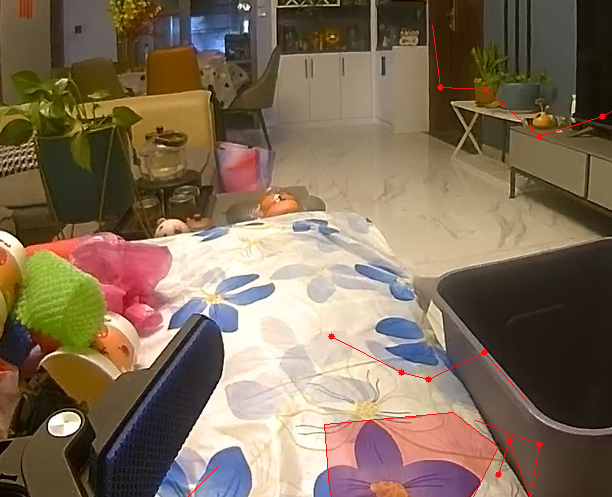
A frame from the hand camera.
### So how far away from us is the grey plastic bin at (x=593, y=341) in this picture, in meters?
0.428

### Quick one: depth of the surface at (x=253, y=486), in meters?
0.260

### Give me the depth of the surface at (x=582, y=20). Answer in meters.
1.823

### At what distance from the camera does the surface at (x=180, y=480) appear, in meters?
0.267

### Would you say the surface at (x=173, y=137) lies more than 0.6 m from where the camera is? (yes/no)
yes

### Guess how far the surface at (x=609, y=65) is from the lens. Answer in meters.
1.712

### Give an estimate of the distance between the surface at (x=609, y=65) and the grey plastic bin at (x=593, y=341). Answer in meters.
1.838

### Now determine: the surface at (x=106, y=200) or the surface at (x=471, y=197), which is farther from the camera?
surface at (x=471, y=197)

